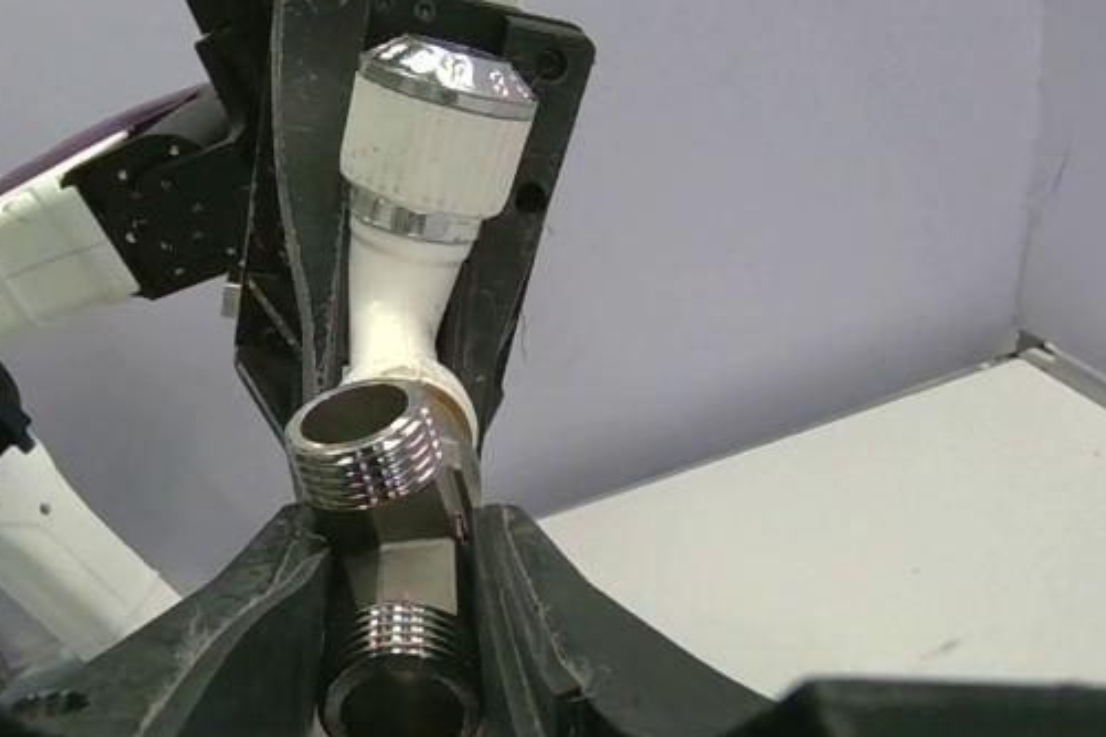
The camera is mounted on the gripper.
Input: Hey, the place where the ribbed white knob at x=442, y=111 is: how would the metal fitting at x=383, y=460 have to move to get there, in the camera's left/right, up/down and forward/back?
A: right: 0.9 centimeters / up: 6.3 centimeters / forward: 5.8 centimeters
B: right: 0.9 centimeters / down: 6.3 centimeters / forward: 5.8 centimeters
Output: A
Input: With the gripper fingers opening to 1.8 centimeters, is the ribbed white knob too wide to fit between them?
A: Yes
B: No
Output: A
